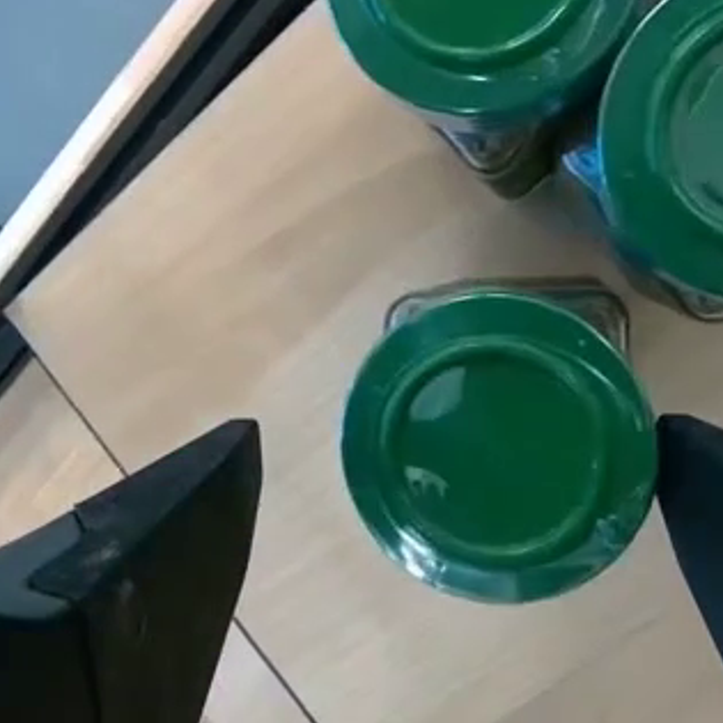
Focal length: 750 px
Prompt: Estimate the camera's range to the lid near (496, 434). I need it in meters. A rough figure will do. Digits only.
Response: 0.10

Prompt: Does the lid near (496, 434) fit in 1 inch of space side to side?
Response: no

